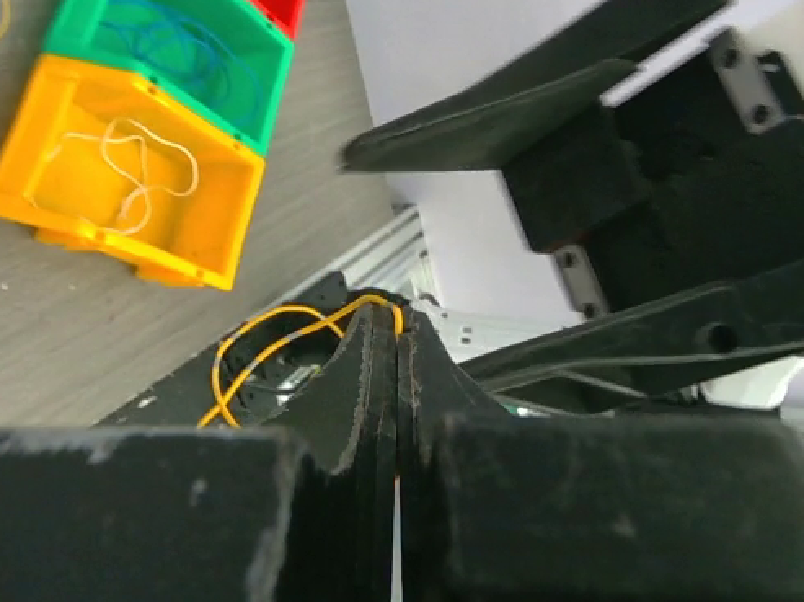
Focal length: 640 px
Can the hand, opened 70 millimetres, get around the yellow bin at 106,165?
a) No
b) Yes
a
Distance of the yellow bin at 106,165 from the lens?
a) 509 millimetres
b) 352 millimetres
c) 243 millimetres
a
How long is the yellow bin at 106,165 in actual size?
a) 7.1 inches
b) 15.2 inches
a
